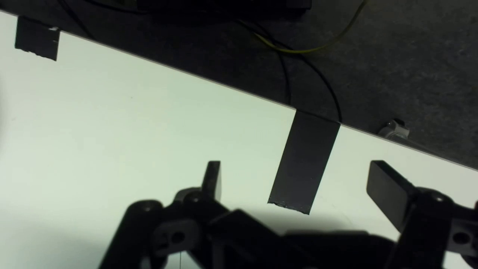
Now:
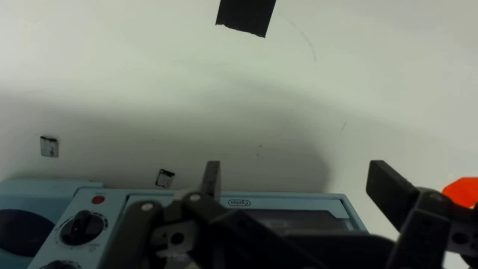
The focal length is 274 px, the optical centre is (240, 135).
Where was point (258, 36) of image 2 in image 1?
[303, 213]
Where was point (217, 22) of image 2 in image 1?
[269, 201]
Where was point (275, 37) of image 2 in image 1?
[318, 215]
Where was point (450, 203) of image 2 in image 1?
on the gripper
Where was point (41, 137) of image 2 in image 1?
out of view
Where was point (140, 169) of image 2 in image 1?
out of view
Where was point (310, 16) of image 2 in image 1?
[348, 200]
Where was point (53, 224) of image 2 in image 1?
out of view
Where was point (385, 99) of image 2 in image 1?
out of view
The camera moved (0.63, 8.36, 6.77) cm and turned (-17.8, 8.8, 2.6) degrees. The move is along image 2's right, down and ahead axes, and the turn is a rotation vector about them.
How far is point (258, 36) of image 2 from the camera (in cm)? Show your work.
Same point in image 1: (303, 213)
Lens distortion: small
Corrected for the turn = (303, 213) rotated by (17.8, -8.8, -2.6) degrees = (259, 123)
Parallax in y = 123 - 36 = 87 px
Pixels from centre = 123 - 135 = -12 px
Depth = (focal length · move down - pixels from centre · move ahead) / parallax = (274 · 8.36 - (-12) · 6.77) / 87 = (2290.64 - (-81.24)) / 87 = 2371.88 / 87 = 27.3 cm
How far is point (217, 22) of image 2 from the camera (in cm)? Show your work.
Same point in image 1: (269, 201)
Lens distortion: small
Corrected for the turn = (269, 201) rotated by (17.8, -8.8, -2.6) degrees = (227, 114)
Parallax in y = 114 - 22 = 92 px
Pixels from centre = 114 - 135 = -21 px
Depth = (focal length · move down - pixels from centre · move ahead) / parallax = (274 · 8.36 - (-21) · 6.77) / 92 = (2290.64 - (-142.17)) / 92 = 2432.81 / 92 = 26.4 cm
